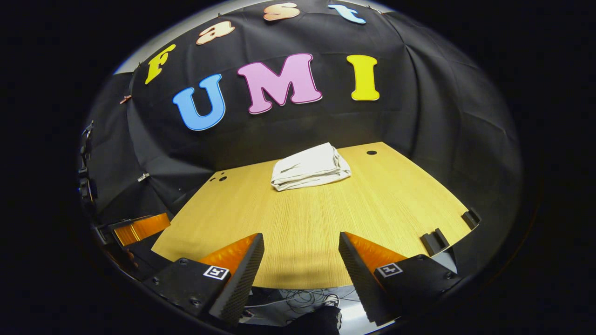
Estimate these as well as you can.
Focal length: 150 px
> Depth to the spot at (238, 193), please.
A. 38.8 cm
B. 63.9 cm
B
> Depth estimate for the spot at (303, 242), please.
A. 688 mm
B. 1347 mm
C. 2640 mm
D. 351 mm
D
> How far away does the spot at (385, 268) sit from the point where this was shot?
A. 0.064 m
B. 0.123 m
A
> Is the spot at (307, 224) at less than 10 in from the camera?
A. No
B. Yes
A
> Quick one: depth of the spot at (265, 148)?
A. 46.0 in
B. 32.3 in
B
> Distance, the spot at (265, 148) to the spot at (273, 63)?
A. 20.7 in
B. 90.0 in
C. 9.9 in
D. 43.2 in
A
